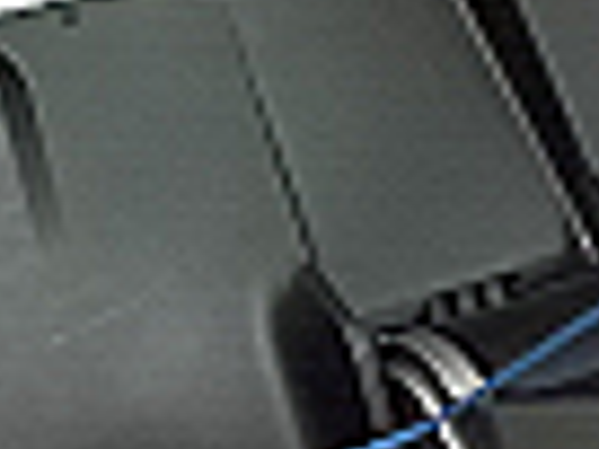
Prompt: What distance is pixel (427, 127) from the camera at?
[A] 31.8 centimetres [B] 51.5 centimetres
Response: B

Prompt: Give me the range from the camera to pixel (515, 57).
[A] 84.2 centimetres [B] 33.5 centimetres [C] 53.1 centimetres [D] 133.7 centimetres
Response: C

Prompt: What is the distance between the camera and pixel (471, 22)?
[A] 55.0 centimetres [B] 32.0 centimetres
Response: A

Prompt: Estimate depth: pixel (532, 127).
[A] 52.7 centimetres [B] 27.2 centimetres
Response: A

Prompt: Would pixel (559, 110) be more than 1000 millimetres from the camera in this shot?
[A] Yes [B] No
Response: B

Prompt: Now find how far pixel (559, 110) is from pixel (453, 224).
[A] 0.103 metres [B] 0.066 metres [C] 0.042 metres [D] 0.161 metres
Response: A

